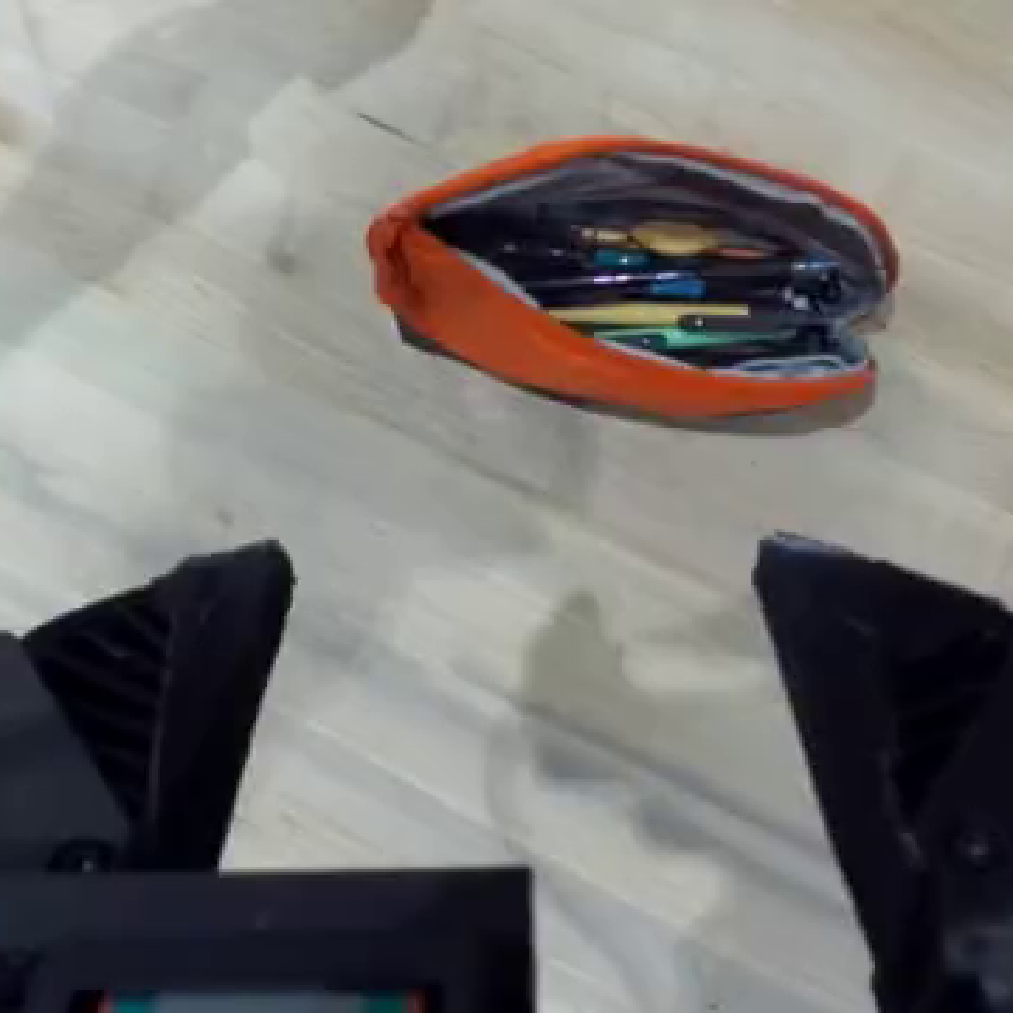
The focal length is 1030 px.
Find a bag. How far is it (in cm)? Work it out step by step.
Location: (631, 279)
Edges: (371, 223), (881, 325)
Span in the image = sqrt((881 - 371)^2 + (325 - 223)^2) = 520 px
Physical span: about 23.9 cm
Depth = focal length * physical span / span in the image = 1030 * 23.9 / 520 = 47.3 cm
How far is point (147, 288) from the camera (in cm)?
52.3
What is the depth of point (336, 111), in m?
0.519
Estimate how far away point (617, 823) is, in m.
0.476
